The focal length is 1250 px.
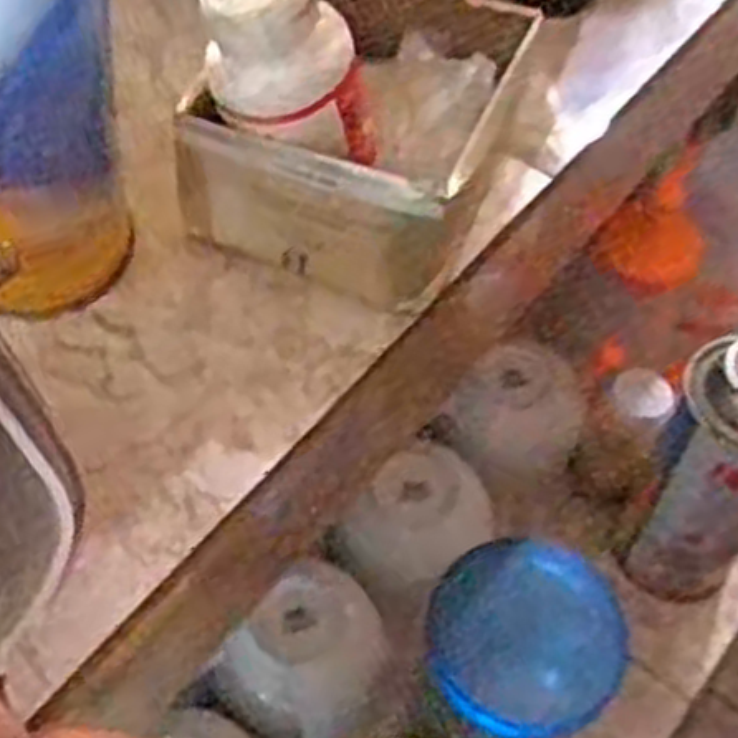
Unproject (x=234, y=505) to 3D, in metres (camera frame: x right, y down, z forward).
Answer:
(-0.042, 0.042, 0.388)

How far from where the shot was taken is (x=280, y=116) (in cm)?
37.4

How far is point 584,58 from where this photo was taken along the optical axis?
520mm

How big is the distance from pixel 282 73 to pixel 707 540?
0.40 m

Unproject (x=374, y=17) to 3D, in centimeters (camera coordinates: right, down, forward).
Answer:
(0.2, -12.6, 43.8)

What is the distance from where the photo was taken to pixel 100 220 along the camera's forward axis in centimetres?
40.6

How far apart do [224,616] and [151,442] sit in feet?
0.27

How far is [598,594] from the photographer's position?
1.968ft

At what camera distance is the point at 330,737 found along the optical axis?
2.054 ft

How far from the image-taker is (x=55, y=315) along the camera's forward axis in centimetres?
42.1

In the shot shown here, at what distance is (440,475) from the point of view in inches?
26.95

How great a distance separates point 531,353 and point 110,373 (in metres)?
0.36

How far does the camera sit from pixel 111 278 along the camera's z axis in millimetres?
428

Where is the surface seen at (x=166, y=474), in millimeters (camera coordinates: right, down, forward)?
(-64, 33, 391)

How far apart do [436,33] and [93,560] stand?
0.22 m

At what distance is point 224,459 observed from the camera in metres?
0.39

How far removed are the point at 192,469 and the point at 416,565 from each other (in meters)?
0.30
